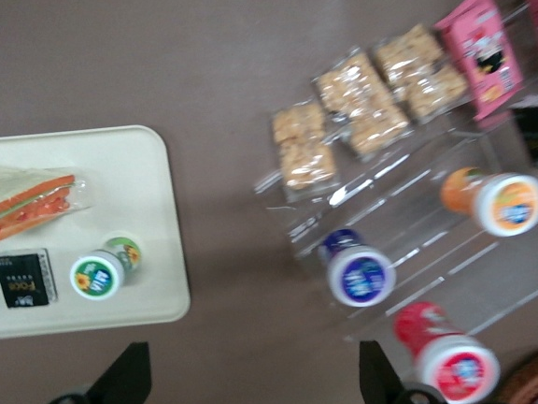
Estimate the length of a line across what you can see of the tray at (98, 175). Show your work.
Real span ~ 27.1 cm
Edges: (67, 132), (85, 329)
Apparent span = sqrt((85 - 67)**2 + (329 - 132)**2) = 198 px
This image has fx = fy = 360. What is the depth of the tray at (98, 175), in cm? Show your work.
Depth = focal length * real span / apparent span = 360 * 27.1 / 198 = 49.3 cm
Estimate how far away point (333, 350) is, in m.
0.534
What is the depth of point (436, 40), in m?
0.411
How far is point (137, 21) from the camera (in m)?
0.419
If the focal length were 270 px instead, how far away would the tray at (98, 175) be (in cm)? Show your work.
Depth = focal length * real span / apparent span = 270 * 27.1 / 198 = 37.0 cm
